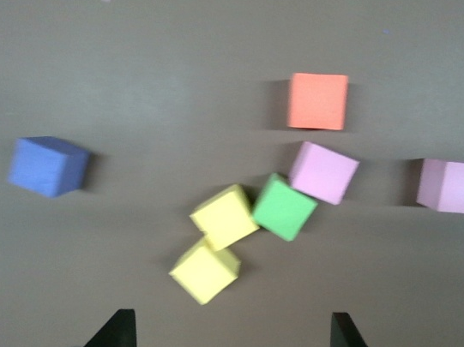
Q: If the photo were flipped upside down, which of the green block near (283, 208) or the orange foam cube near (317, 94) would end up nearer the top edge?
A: the green block
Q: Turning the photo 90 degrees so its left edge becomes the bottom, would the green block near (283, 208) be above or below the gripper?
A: above
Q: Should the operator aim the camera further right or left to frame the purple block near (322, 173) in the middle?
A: right
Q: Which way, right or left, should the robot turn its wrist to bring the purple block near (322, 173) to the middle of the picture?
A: right
